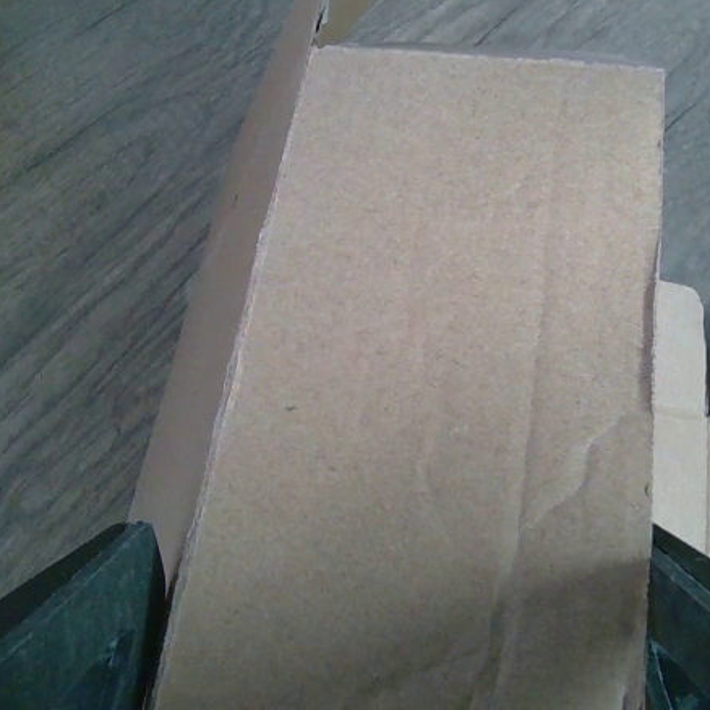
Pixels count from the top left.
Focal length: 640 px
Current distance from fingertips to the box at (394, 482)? I'd put it at 0.017 m.
